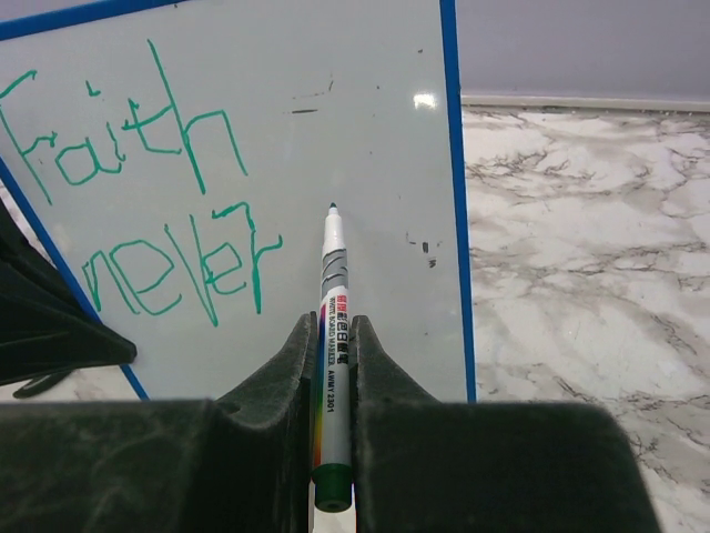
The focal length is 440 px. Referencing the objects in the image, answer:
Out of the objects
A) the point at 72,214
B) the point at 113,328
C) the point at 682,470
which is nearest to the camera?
the point at 72,214

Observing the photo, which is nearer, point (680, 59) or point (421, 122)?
point (421, 122)

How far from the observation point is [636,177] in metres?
0.443

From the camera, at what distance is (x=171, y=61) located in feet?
0.574

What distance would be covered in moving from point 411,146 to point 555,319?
247 millimetres

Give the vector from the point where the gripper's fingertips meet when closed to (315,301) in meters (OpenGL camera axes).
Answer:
(-0.018, 0.002, -0.091)

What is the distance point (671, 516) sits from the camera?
27.9 cm

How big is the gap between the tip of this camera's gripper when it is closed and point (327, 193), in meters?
0.081

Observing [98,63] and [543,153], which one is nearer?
[98,63]

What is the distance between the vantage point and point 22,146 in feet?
0.625

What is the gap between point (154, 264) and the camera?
225 millimetres

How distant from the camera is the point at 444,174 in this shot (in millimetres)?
201

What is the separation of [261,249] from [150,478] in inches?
7.66

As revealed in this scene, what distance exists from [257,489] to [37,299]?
0.738 ft

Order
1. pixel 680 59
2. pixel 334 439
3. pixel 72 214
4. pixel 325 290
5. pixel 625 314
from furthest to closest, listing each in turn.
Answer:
1. pixel 680 59
2. pixel 625 314
3. pixel 72 214
4. pixel 325 290
5. pixel 334 439

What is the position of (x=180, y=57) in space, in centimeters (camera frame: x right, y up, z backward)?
(-7.2, 8.6, -17.4)

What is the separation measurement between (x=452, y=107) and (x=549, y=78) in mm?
435

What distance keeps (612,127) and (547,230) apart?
0.581 ft

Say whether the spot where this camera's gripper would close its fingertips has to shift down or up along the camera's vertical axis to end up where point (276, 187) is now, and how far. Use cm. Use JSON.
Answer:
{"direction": "up", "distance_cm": 5.9}

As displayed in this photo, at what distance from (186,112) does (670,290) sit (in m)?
0.395

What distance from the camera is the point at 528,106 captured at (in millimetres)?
537

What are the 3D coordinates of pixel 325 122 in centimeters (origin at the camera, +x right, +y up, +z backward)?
(-1.4, 6.4, -18.9)

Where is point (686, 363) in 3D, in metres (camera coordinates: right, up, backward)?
(0.253, -0.072, -0.331)

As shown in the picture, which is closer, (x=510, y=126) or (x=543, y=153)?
(x=543, y=153)

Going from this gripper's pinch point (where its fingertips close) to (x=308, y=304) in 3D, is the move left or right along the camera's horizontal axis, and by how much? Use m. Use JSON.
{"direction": "left", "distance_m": 0.022}

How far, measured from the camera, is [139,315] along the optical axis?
241 millimetres

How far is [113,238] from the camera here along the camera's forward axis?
216 mm
